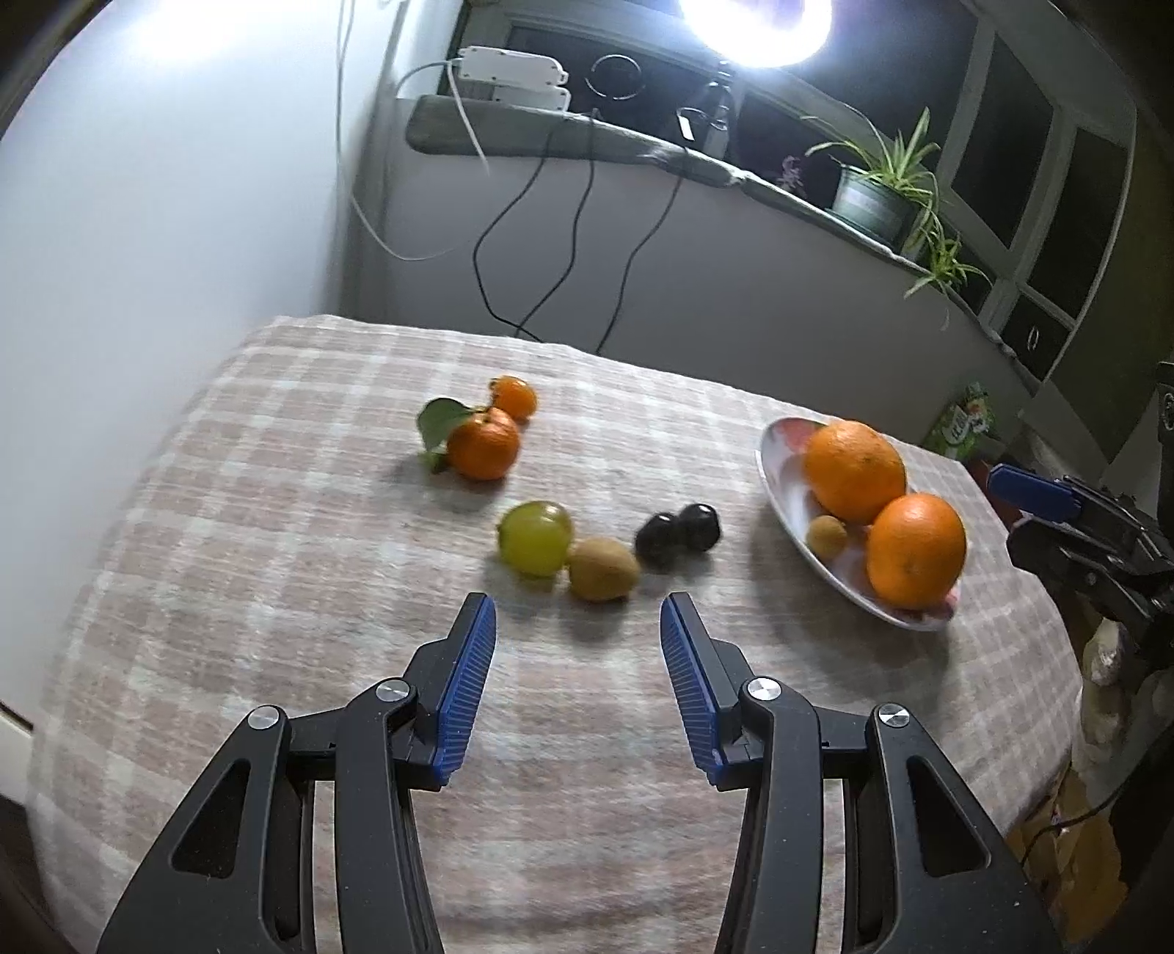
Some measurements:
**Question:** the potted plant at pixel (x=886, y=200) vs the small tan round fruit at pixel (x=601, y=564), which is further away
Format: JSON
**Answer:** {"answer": "potted plant"}

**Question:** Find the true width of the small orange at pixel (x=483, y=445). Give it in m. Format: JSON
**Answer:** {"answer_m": 0.037}

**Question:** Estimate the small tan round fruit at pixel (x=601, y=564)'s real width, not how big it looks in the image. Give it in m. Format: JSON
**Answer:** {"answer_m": 0.030}

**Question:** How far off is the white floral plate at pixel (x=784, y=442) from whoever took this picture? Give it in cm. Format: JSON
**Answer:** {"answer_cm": 28.4}

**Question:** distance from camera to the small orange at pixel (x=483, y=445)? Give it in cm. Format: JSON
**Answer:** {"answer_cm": 21.1}

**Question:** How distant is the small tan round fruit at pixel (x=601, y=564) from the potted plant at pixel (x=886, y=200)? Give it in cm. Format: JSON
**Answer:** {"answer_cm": 79.4}

